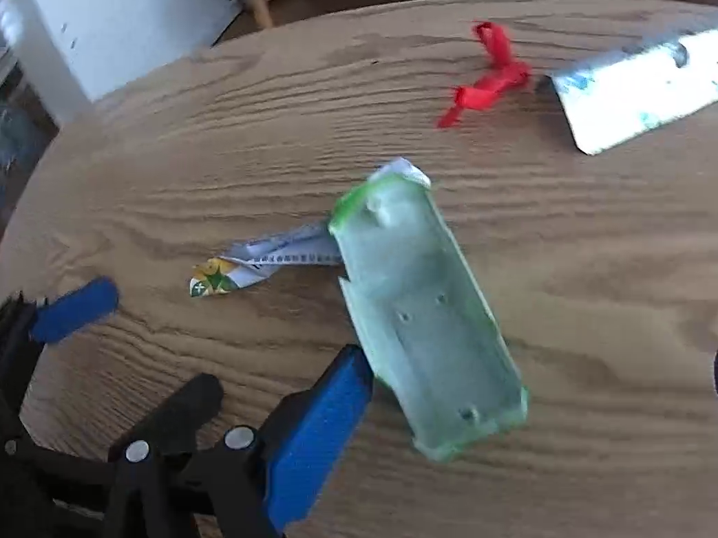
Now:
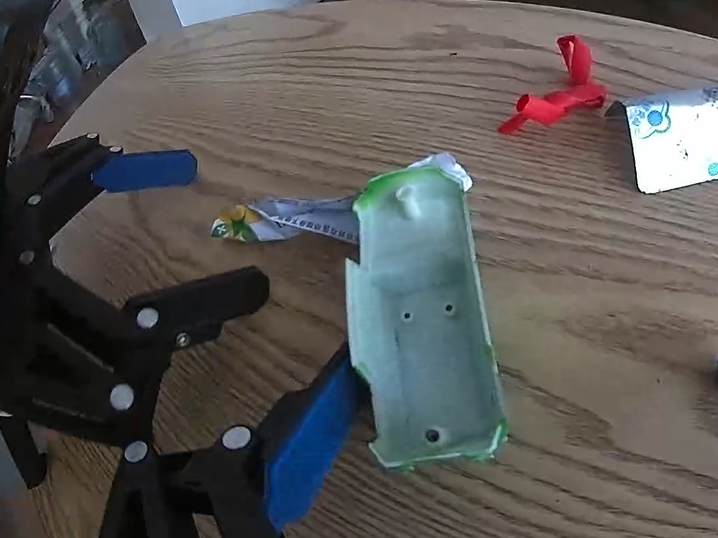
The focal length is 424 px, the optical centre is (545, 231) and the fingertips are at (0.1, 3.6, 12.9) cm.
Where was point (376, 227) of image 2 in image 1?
[354, 242]
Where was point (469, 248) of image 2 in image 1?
[448, 239]
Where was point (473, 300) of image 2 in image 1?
[464, 285]
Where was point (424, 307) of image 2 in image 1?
[418, 304]
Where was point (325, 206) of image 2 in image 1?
[298, 236]
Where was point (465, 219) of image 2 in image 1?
[435, 214]
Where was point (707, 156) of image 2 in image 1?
[637, 109]
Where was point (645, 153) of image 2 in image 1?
[578, 118]
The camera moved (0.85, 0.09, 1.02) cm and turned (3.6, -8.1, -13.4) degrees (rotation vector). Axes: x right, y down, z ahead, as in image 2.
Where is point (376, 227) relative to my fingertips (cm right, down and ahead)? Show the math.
Match in image 1: (354, 242)
Lens distortion: too large to triangulate
Depth by eye ≈ 11.7 cm
Right of the camera ≈ -4.9 cm
Down from the camera ≈ -0.1 cm
From the fingertips = (right, down, depth) − fingertips = (-4.9, -0.1, 11.7) − (0.1, 3.6, 12.9) = (-5.0, -3.7, -1.2) cm
Between the fingers? no
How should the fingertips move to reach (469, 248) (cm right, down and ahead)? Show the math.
Match in image 1: (448, 239)
Lens distortion: small
Without the rotation = (448, 239) rotated by (-3.6, 8.1, 13.4) degrees = (507, 250)
Shift in x = 507 − 469 = 38 px
Pixels from centre = 507 − 545 = -38 px
Depth = (focal length × move right − pixels from centre × move ahead) ÷ shift = (424 × 0.85 − (-38) × 1.02) ÷ 38 = (360.4 − (-38.76)) ÷ 38 = 399.16 ÷ 38 = 10.5 cm
Right of the camera = (x − centre x) × depth ÷ focal length = (469 − 545) × 10.5 ÷ 424 = -1.9 cm
Down from the camera = (y − centre y) × depth ÷ focal length = (248 − 231) × 10.5 ÷ 424 = 0.4 cm
From the fingertips = (right, down, depth) − fingertips = (-1.9, 0.4, 10.5) − (0.1, 3.6, 12.9) = (-2.0, -3.2, -2.4) cm
Between the fingers? no
